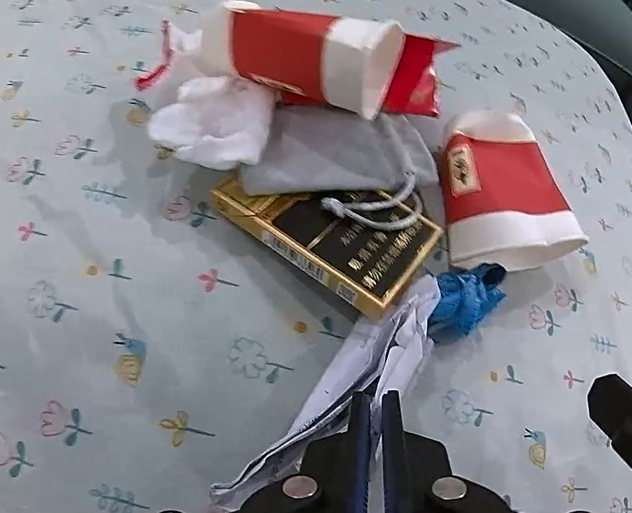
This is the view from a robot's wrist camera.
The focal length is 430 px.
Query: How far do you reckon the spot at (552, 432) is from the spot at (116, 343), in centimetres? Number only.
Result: 21.3
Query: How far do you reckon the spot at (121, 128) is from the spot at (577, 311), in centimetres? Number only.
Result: 28.1
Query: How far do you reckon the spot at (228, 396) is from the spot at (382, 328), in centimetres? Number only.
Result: 6.9
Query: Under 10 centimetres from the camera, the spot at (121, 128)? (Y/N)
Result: N.
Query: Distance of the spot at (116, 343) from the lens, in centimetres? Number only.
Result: 16.1
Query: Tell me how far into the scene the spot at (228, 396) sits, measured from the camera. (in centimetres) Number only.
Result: 16.3
